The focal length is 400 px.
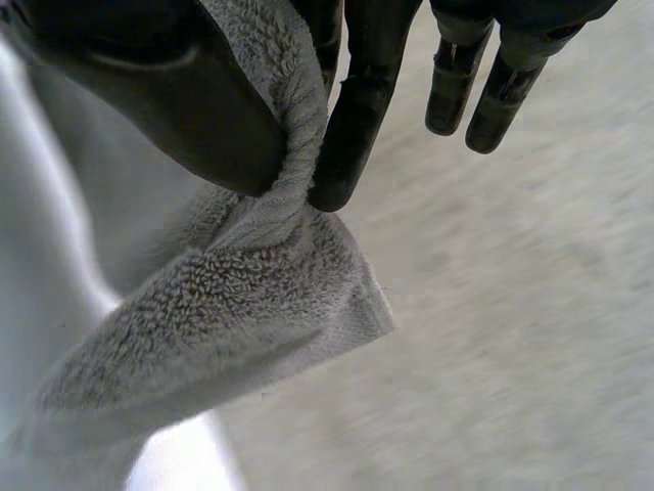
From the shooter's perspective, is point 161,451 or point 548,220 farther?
point 548,220

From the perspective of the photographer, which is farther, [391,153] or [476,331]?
[391,153]

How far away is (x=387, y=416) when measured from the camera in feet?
1.746

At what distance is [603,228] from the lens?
1.779 ft

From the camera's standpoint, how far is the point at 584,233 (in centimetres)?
54.5

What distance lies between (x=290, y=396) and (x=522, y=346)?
31.9 centimetres

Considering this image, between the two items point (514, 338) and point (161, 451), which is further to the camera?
point (514, 338)

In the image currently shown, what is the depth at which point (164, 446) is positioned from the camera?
1.535 feet

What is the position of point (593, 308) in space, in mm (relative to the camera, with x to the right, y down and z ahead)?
(351, 86, 519)

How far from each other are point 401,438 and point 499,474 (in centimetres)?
12.3

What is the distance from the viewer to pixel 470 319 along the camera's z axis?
54.4cm

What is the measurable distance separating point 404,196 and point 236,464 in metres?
0.450

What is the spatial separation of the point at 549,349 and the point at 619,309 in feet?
0.340

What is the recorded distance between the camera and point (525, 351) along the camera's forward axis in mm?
521

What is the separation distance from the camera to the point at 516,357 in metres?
0.521

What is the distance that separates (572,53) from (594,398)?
1.651 feet

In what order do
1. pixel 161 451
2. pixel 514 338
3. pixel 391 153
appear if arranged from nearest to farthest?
pixel 161 451 → pixel 514 338 → pixel 391 153

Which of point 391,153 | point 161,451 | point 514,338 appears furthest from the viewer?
point 391,153

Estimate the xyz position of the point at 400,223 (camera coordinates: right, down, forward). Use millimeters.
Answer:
(113, -28, 597)

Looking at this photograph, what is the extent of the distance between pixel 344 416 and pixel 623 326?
0.378 meters

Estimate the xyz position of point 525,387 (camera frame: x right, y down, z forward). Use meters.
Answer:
(0.258, 0.185, 0.510)

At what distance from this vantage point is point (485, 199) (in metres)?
0.582

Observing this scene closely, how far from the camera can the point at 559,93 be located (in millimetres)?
603
